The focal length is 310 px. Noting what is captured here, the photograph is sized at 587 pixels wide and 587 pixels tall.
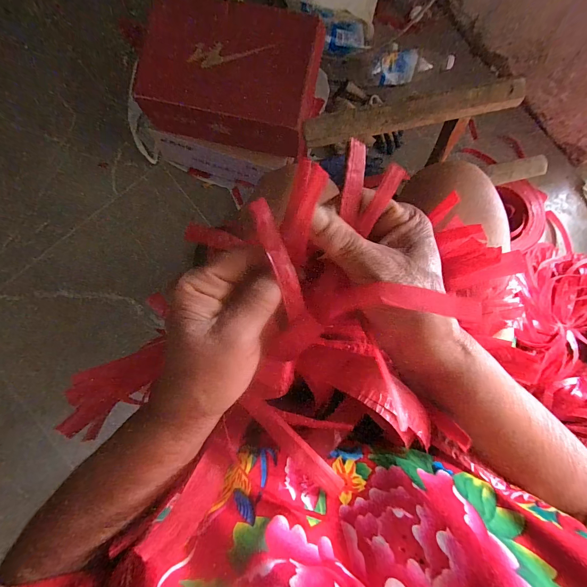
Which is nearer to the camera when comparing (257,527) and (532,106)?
(257,527)

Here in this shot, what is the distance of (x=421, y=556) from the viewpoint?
0.590 feet

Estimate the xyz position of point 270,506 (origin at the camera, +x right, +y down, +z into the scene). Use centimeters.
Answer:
(-1.6, 14.4, 20.7)

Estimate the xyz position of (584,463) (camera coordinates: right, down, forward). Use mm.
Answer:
(219, 128, 232)

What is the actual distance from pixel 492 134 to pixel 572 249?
390mm

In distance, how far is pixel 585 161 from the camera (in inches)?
31.54

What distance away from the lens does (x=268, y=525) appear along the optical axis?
19.4 centimetres

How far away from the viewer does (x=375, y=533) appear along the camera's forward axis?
0.645ft

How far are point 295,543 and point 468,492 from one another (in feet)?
0.396

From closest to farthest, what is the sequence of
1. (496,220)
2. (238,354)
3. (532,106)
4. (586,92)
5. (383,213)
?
(238,354) < (383,213) < (496,220) < (586,92) < (532,106)

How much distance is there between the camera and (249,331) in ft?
0.614

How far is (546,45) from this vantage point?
2.365ft

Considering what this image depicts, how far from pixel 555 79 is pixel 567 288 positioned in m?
0.509

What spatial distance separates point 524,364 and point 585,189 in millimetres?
538

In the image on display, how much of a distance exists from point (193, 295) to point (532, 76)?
3.420ft

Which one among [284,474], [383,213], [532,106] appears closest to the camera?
[383,213]

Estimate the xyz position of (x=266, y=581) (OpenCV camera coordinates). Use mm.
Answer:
(-15, 160, 171)

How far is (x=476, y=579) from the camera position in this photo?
0.163 meters

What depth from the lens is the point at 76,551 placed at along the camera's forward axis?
21.5 cm

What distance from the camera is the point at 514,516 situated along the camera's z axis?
20.1 centimetres

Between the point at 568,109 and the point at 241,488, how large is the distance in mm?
1077

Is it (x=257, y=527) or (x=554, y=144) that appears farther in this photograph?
(x=554, y=144)

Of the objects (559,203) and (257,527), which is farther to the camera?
(559,203)
